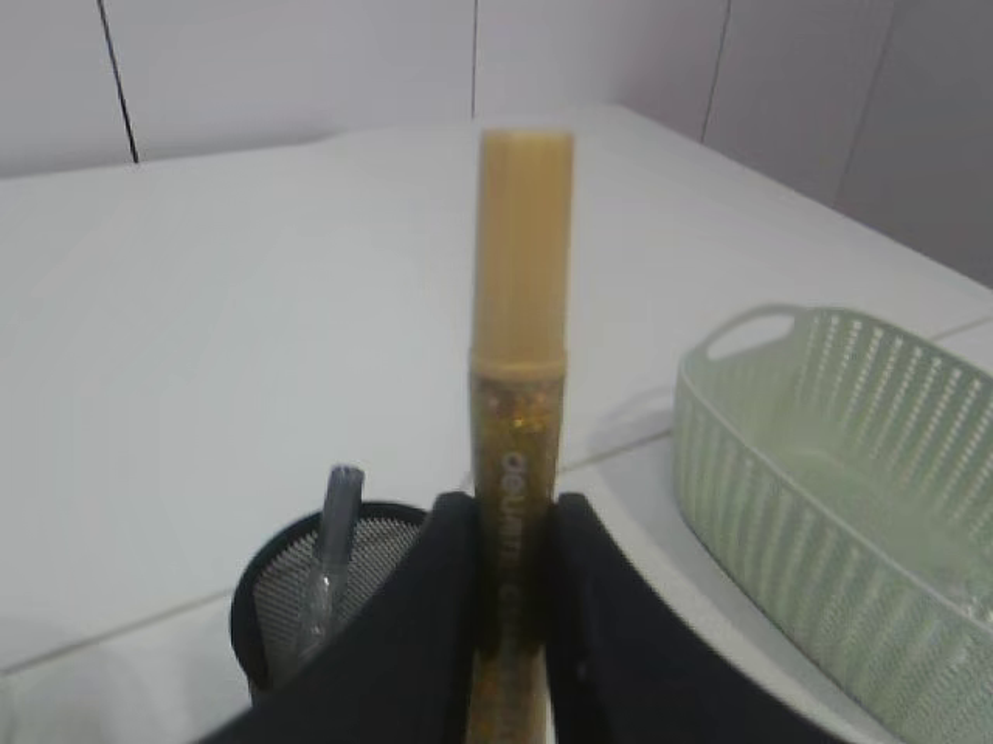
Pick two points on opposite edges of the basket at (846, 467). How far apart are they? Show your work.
Actual size ≈ 20.2 cm
Opposite edges: (833, 309), (833, 678)
Apparent size = 678 - 309 = 369 px
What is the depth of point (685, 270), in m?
0.675
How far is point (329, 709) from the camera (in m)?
0.066
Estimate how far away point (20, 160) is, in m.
0.765
